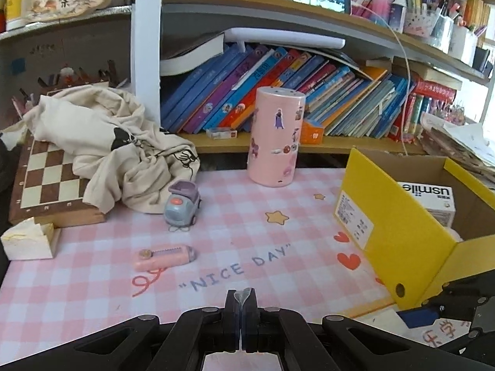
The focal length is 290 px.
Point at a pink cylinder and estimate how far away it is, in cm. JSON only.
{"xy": [279, 107], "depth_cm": 41.9}
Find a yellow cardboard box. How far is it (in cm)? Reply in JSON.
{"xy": [410, 251], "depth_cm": 28.8}
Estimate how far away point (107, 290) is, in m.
0.293
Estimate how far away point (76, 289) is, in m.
0.287
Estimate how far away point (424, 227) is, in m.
0.267
